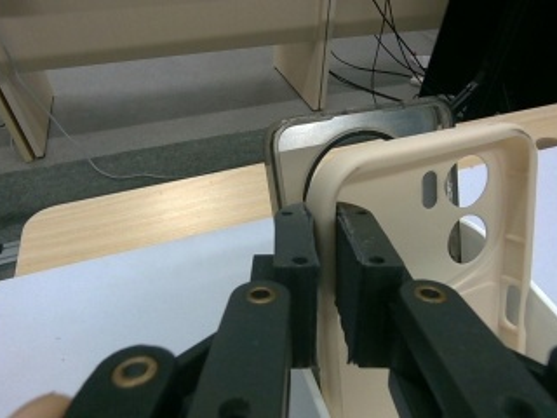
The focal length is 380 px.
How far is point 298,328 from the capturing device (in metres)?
0.080

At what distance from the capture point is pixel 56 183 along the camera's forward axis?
4.656ft

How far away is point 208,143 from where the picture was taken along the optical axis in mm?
1603

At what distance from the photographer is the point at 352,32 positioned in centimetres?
158.7

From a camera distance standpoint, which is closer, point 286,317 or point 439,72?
point 286,317

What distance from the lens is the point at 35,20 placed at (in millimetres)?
1253

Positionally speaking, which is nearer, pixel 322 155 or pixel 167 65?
pixel 322 155

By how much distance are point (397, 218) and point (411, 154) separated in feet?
0.094

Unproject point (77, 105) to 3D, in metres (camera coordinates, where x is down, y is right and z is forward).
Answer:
(-0.504, -0.976, 1.860)

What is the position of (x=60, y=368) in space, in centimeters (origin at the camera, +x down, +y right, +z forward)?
(9.0, -12.3, 21.6)

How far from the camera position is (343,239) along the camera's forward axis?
90 millimetres

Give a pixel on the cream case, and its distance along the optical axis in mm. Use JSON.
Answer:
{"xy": [425, 235], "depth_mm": 145}

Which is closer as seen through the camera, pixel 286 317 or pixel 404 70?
pixel 286 317

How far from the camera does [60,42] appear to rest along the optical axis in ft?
4.332

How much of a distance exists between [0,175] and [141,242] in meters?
1.488

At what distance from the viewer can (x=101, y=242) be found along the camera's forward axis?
313mm

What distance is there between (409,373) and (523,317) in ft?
0.344

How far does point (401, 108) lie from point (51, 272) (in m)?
0.253
